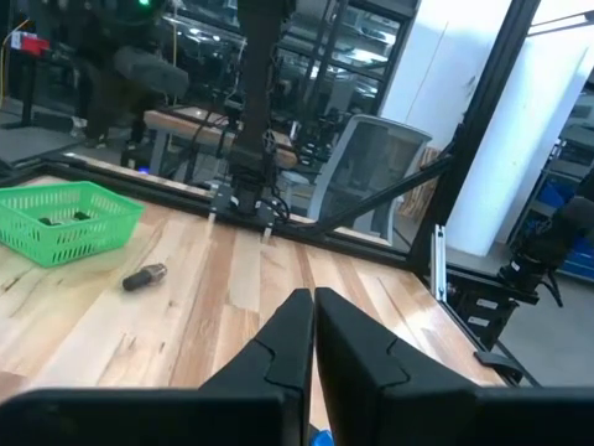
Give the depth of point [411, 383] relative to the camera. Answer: Close to 5.7 cm.
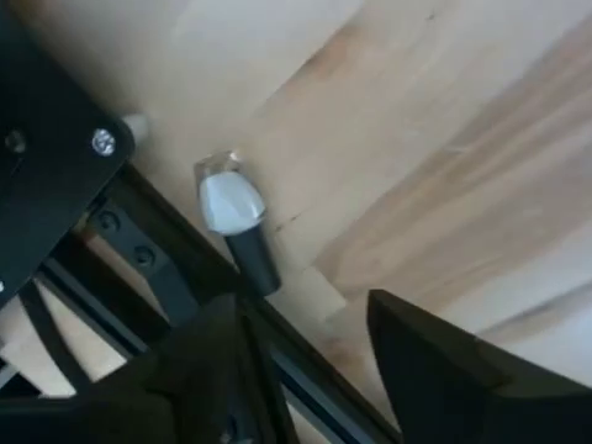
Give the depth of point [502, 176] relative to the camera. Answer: Close to 15.9 cm.
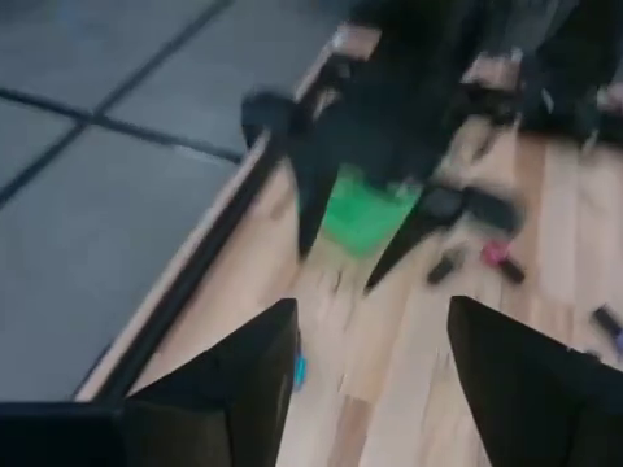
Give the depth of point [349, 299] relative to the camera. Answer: Close to 46.7 cm.
